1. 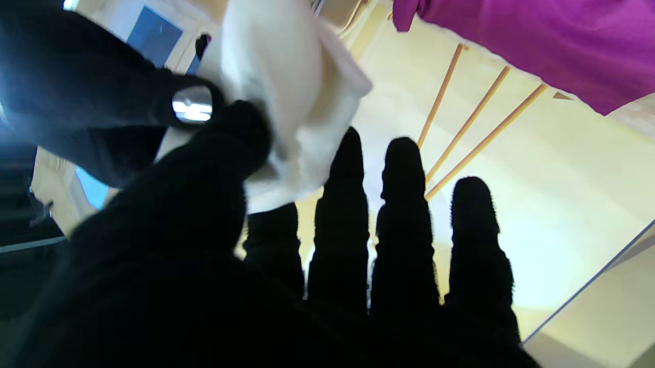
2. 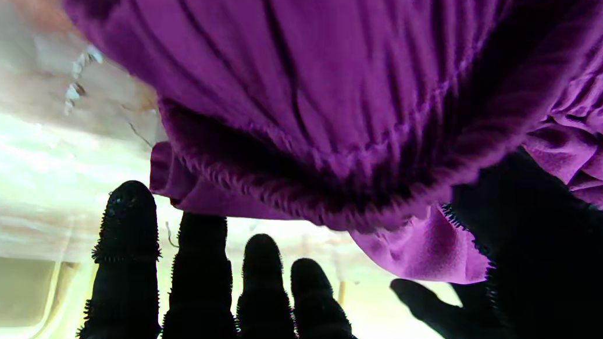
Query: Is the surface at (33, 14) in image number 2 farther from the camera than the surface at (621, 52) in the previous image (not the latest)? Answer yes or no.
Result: no
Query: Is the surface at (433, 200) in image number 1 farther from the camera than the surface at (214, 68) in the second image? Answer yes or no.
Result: yes
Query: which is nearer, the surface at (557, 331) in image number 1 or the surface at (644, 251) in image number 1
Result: the surface at (644, 251) in image number 1
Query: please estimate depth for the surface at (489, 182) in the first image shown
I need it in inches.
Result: 20.1 in
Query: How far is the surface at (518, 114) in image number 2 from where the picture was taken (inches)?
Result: 2.8 in
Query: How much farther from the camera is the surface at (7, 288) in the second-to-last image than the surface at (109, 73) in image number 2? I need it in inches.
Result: 86.8 in
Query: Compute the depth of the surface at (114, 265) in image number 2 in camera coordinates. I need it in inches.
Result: 3.1 in
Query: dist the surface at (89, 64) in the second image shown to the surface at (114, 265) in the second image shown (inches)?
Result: 2.3 in
